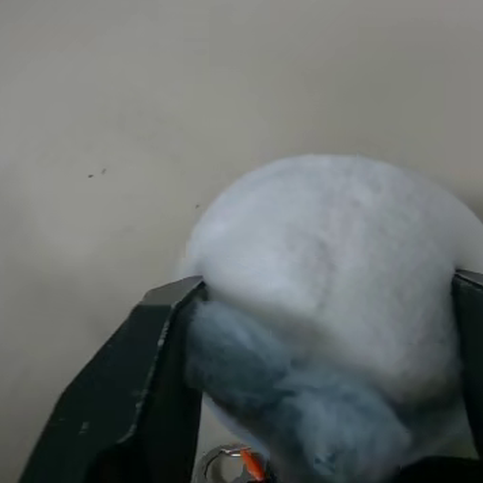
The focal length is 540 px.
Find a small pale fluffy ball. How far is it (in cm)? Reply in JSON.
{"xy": [331, 251], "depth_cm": 8.7}
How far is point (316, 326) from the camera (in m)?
0.081
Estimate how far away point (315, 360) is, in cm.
8.0
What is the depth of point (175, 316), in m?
0.078
